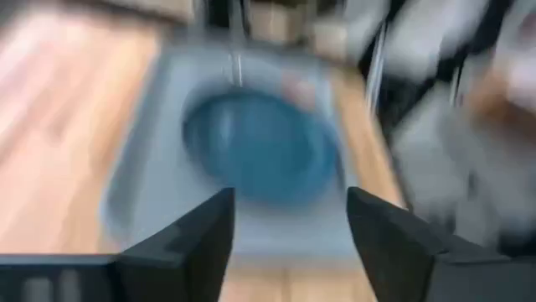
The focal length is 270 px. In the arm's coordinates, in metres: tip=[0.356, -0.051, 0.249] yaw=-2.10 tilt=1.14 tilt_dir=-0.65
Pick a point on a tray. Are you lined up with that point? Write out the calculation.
Tray: at (143, 175)
Spot straight below the gripper: below the image
Gap right in the image ≈ -0.130 m
Gap up in the image ≈ 0.179 m
Image right, in the arm's axes = (cos(yaw), sin(yaw)) = (cos(-2.10), sin(-2.10)) = (-0.505, -0.863)
Image up, in the arm's axes = (-sin(yaw), cos(yaw)) = (0.863, -0.505)
Move = gap right × image right + gap up × image up = -0.130 × (-0.505, -0.863) + 0.179 × (0.863, -0.505) = (0.220, 0.022) m
Target = tip + move = (0.356, -0.051) + (0.220, 0.022) = (0.576, -0.029) m
Distance to move = √(0.220² + 0.022²) = 0.221 m
Lined up (within 0.02 m)? 0.221 ≥ 0.02, so no
